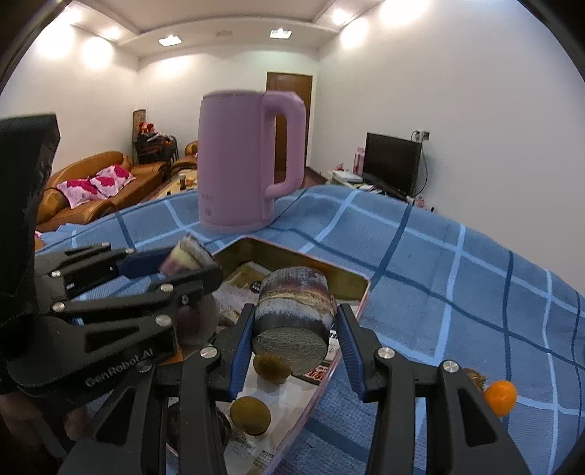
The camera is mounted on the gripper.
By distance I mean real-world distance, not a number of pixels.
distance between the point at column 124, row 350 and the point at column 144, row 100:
4.94 m
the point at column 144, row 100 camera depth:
2.82 m
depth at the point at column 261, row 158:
0.32 m
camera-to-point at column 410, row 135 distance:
1.57 m
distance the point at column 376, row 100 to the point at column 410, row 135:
0.73 m
